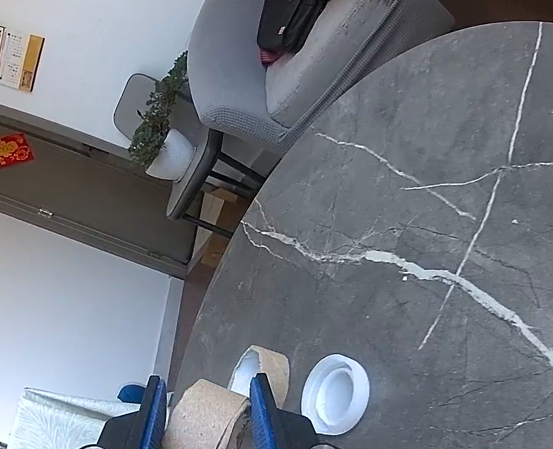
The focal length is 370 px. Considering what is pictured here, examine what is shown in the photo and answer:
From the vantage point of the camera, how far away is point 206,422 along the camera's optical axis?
99 millimetres

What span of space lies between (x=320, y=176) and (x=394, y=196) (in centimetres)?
9.5

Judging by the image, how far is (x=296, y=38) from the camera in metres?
1.014

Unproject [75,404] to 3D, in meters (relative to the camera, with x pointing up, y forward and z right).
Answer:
(-0.383, 0.647, -0.427)

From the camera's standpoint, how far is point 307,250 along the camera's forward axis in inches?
10.47

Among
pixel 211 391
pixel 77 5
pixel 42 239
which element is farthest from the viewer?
pixel 42 239

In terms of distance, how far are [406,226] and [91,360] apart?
2152 millimetres

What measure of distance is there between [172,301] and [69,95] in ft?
4.930

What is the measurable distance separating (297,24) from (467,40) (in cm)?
94.4

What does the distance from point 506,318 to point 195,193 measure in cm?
135.5

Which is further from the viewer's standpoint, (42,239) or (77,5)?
(42,239)

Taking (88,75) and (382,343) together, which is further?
(88,75)

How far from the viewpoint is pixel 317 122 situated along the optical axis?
0.339 metres

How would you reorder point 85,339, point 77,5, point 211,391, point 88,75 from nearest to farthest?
point 211,391
point 77,5
point 88,75
point 85,339

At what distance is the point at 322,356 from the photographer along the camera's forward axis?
0.660 feet

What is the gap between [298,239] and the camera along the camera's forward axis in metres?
0.284

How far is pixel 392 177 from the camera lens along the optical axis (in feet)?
0.706

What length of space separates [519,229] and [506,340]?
0.145ft

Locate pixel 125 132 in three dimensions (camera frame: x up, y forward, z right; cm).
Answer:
(46.5, 164.7, -69.8)

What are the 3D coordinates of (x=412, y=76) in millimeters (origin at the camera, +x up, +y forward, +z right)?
(104, 231, 96)

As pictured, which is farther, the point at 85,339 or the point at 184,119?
the point at 85,339

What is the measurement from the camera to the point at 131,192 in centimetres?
267.8

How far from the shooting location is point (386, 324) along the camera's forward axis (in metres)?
0.172
